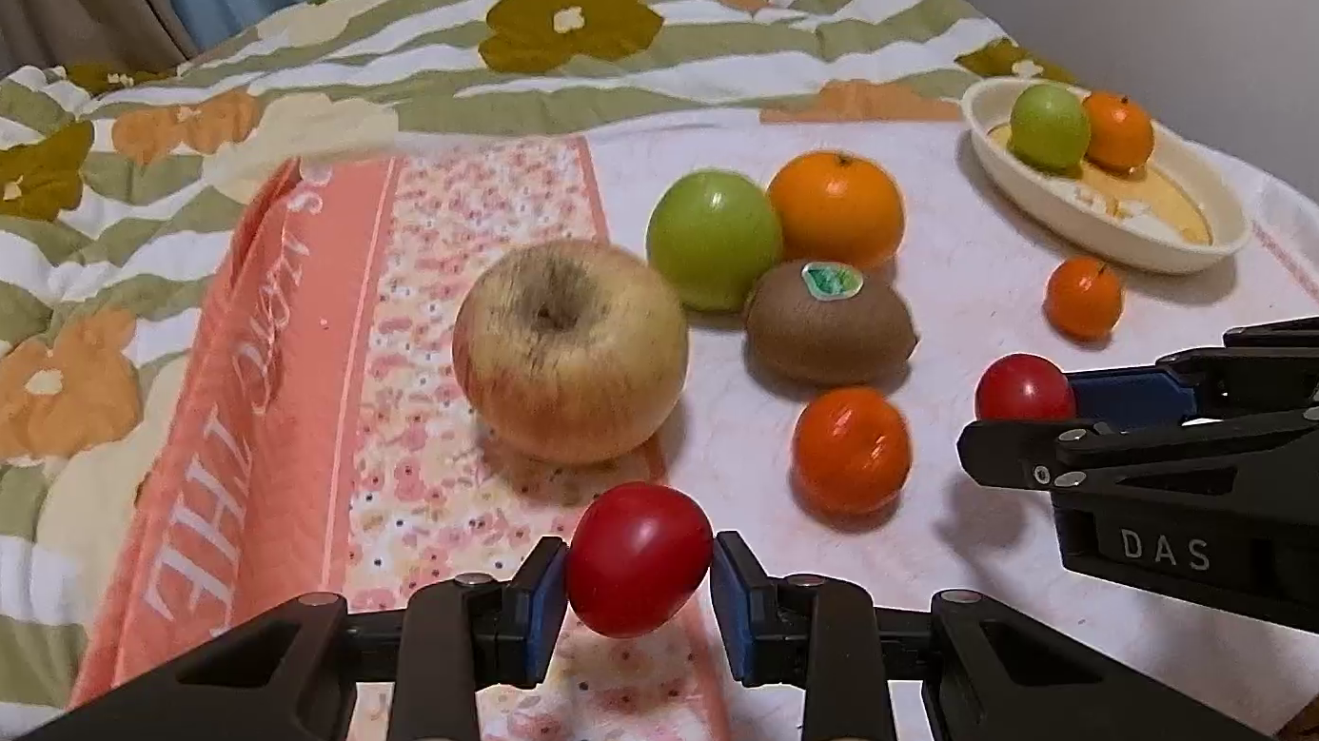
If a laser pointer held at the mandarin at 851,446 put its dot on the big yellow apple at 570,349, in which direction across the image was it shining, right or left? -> left
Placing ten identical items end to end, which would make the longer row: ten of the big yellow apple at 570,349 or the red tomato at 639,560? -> the big yellow apple
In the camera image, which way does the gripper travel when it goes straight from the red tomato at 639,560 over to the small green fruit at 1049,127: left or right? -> right
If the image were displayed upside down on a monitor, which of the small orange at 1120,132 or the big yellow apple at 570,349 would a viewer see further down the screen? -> the small orange
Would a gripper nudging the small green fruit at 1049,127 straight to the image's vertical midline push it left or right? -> left
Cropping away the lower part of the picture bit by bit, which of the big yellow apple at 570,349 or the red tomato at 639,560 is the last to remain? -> the big yellow apple
